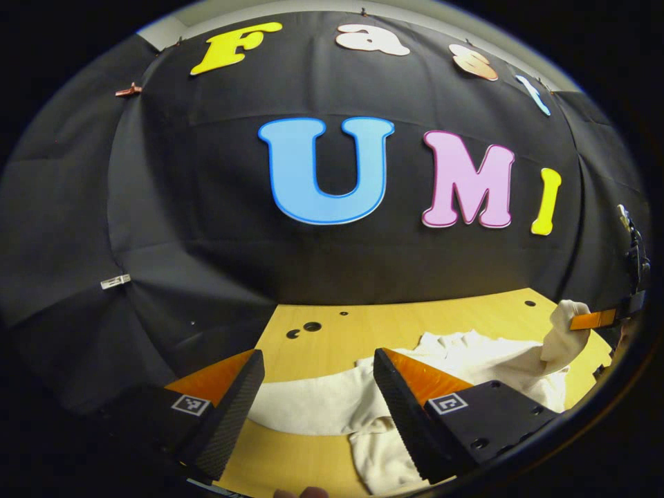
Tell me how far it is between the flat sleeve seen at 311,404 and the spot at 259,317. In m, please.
about 0.433 metres
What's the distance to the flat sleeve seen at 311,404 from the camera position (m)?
about 0.318 metres
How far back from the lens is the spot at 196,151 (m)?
about 0.458 metres
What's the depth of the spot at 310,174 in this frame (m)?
about 0.504 metres
